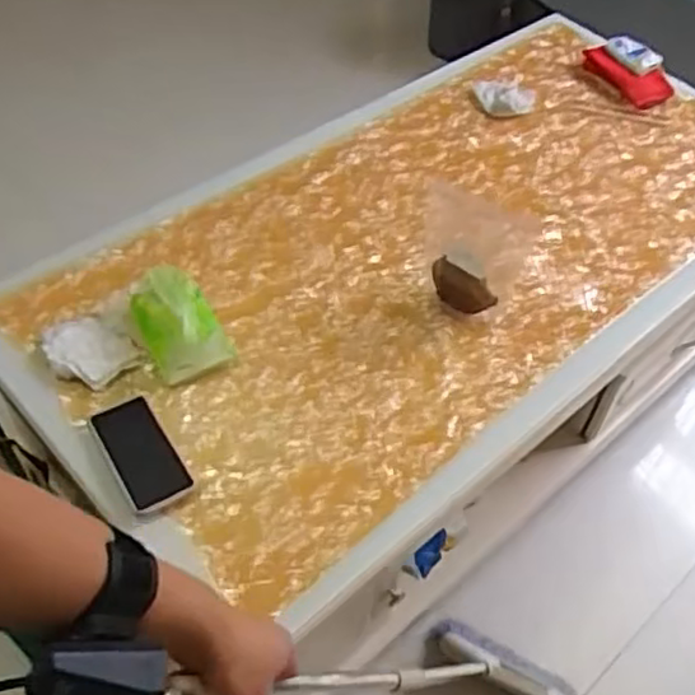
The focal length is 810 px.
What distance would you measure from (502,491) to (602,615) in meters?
0.266

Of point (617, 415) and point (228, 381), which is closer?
point (228, 381)

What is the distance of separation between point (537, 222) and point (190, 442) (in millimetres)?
692

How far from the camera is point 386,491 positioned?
1.026 meters

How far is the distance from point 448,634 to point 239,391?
559mm

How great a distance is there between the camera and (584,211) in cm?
139.1

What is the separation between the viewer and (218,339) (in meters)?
1.128

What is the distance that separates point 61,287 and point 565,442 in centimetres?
90.4

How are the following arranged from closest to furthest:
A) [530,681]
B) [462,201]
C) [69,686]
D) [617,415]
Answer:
1. [69,686]
2. [530,681]
3. [462,201]
4. [617,415]

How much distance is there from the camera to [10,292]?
118.6cm

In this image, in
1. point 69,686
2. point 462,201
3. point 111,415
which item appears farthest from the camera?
point 462,201

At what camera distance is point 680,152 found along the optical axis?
1.511 metres

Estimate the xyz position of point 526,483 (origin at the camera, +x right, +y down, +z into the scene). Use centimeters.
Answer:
(31.5, 23.8, 141.5)

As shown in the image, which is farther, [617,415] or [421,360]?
[617,415]

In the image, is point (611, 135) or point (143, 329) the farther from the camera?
point (611, 135)

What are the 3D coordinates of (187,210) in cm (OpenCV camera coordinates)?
(-25.1, -21.7, 130.5)

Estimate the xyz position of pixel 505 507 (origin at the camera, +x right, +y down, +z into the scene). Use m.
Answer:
(0.266, 0.267, 1.349)

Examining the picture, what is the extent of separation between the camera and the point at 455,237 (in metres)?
1.328

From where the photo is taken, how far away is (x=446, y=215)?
135.3cm

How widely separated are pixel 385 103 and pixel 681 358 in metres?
0.760

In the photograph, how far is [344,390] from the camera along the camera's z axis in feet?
3.684

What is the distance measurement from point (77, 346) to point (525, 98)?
3.202ft

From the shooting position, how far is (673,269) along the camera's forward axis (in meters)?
1.303
